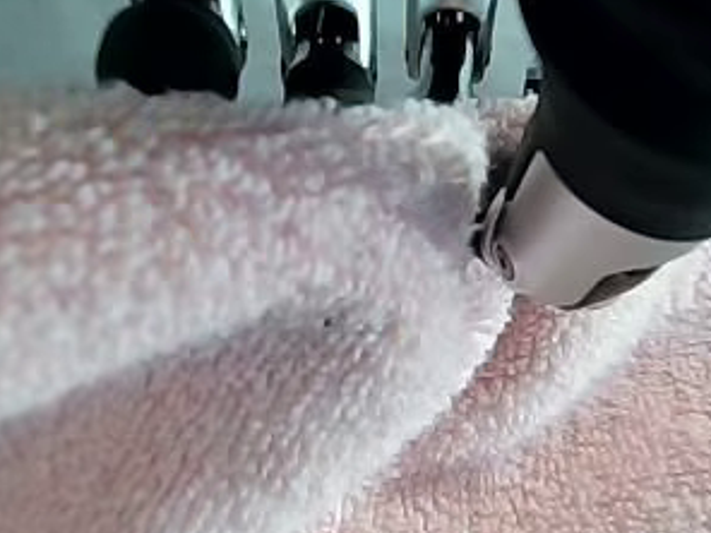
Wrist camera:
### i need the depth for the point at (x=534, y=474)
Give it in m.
0.108 meters

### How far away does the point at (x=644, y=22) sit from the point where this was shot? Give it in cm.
5.7 centimeters

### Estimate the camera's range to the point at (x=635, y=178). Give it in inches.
3.0 inches

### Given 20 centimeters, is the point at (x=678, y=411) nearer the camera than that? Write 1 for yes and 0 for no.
1

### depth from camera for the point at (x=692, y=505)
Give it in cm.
10.4 centimeters

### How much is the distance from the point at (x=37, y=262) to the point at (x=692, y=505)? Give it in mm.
101 millimeters

